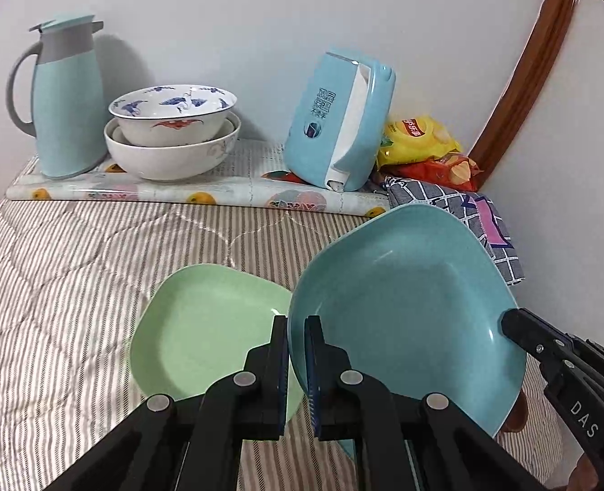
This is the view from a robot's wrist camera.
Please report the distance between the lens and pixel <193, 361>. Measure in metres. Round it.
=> 0.21 m
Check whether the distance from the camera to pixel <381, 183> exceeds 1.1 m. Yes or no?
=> no
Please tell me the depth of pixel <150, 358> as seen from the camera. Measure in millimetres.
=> 188 mm
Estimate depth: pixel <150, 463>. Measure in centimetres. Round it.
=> 4 cm
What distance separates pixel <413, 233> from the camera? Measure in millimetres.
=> 158 mm
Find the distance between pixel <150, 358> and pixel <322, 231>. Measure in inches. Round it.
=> 10 in
